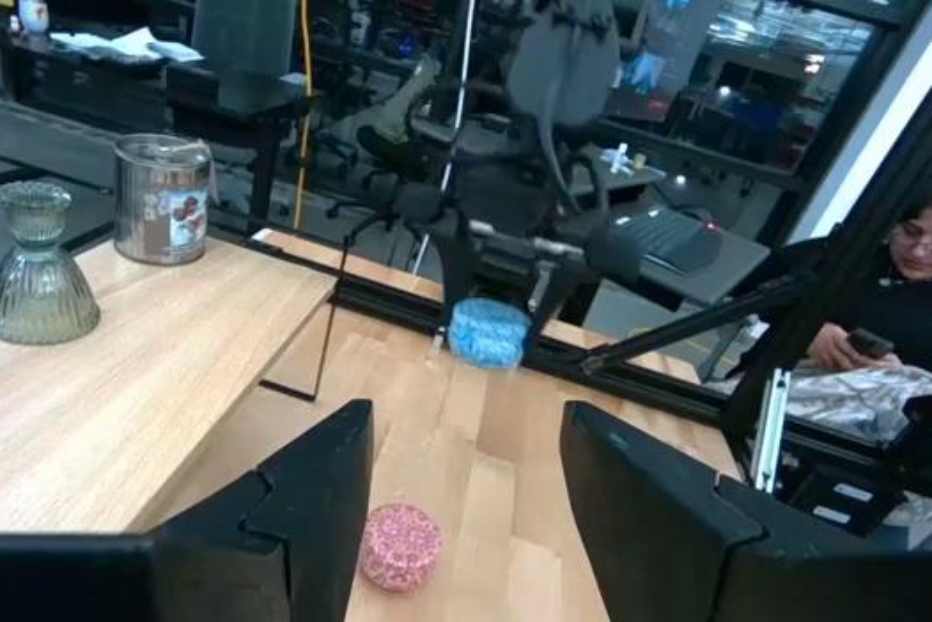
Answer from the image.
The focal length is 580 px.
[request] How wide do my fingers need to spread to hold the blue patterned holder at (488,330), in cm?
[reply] Looks like 5.6 centimetres.
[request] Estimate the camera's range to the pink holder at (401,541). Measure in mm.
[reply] Close to 441 millimetres.
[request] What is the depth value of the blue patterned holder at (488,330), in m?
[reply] I'd say 0.428 metres.
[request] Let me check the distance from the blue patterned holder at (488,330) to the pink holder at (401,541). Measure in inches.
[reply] Looks like 6.9 inches.
